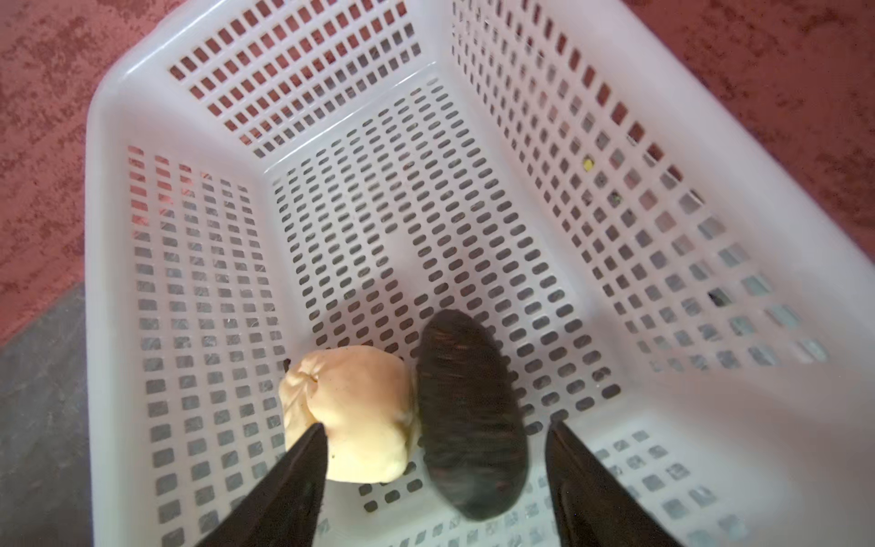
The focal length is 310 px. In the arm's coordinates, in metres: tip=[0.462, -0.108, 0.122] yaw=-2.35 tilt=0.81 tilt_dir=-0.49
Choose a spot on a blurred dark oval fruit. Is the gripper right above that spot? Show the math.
Blurred dark oval fruit: pixel (469, 417)
Spot straight below the gripper: (462, 422)
Gap right in the picture ≈ 0.003 m
Gap up in the picture ≈ 0.001 m
Picture right, in the arm's axes = (cos(yaw), sin(yaw)) = (cos(-2.35), sin(-2.35)) = (-0.703, -0.711)
Picture up, in the arm's axes = (-sin(yaw), cos(yaw)) = (0.711, -0.703)
Move = gap right × picture right + gap up × picture up = 0.003 × (-0.703, -0.711) + 0.001 × (0.711, -0.703) = (-0.001, -0.003) m
Goal = tip + move = (0.462, -0.108) + (-0.001, -0.003) = (0.461, -0.111) m
Distance to move = √((-0.001)² + (-0.003)²) = 0.003 m
Lined up (within 0.02 m)? 0.003 < 0.02, so yes
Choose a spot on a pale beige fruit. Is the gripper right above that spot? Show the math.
Pale beige fruit: pixel (354, 406)
Spot straight below the gripper: (462, 422)
Gap right in the picture ≈ -0.054 m
Gap up in the picture ≈ 0.004 m
Picture right, in the arm's axes = (cos(yaw), sin(yaw)) = (cos(-2.35), sin(-2.35)) = (-0.703, -0.711)
Picture up, in the arm's axes = (-sin(yaw), cos(yaw)) = (0.711, -0.703)
Move = gap right × picture right + gap up × picture up = -0.054 × (-0.703, -0.711) + 0.004 × (0.711, -0.703) = (0.041, 0.036) m
Goal = tip + move = (0.462, -0.108) + (0.041, 0.036) = (0.503, -0.072) m
Distance to move = √(0.041² + 0.036²) = 0.055 m
Lined up (within 0.02 m)? 0.055 ≥ 0.02, so no
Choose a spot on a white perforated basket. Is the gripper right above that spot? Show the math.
White perforated basket: pixel (331, 94)
Spot straight below the gripper: (462, 422)
Gap right in the picture ≈ -0.109 m
Gap up in the picture ≈ 0.221 m
Picture right, in the arm's axes = (cos(yaw), sin(yaw)) = (cos(-2.35), sin(-2.35)) = (-0.703, -0.711)
Picture up, in the arm's axes = (-sin(yaw), cos(yaw)) = (0.711, -0.703)
Move = gap right × picture right + gap up × picture up = -0.109 × (-0.703, -0.711) + 0.221 × (0.711, -0.703) = (0.234, -0.078) m
Goal = tip + move = (0.462, -0.108) + (0.234, -0.078) = (0.696, -0.186) m
Distance to move = √(0.234² + (-0.078)²) = 0.247 m
Lined up (within 0.02 m)? 0.247 ≥ 0.02, so no
